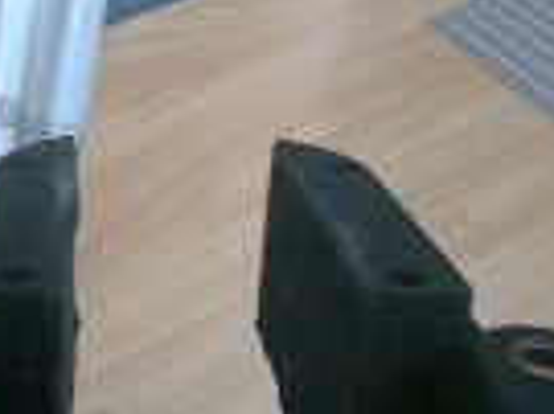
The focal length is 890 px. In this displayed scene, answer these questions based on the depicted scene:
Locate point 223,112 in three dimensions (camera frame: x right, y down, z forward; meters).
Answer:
(-0.027, -0.045, 0.426)

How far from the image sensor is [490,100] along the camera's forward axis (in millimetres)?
450

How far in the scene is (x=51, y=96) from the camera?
0.143 metres

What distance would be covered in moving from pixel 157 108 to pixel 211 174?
4.9 cm

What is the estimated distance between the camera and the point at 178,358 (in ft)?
1.096

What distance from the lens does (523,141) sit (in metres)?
0.433

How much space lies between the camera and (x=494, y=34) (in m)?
0.486

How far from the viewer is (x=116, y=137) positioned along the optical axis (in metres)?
0.409

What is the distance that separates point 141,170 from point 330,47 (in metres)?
0.129

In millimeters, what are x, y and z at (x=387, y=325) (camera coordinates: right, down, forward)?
(9, 10, 79)

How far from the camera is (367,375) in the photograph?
3.15 inches

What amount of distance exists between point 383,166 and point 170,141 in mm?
95

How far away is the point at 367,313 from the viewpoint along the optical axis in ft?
0.259

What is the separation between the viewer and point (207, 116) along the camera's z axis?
42.3cm

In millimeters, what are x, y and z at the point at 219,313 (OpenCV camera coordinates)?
(-24, 41, 350)
